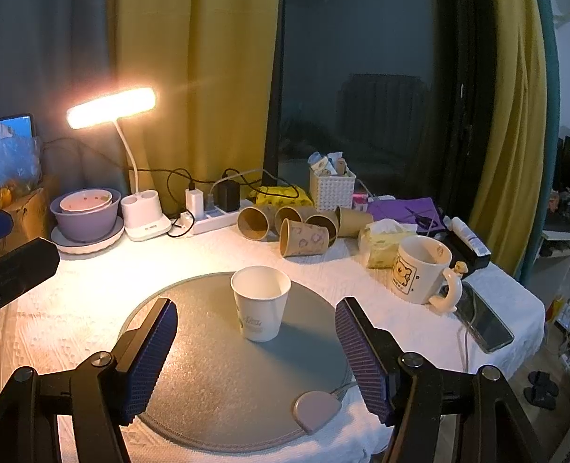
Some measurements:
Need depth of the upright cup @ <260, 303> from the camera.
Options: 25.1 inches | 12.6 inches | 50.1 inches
12.6 inches
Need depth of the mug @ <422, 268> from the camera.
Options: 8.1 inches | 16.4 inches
16.4 inches
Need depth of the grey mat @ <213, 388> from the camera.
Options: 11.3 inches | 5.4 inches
11.3 inches
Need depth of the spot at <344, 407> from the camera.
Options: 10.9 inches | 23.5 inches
10.9 inches
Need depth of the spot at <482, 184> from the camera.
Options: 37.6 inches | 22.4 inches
37.6 inches
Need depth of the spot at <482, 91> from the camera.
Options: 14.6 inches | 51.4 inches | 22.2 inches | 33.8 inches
33.8 inches
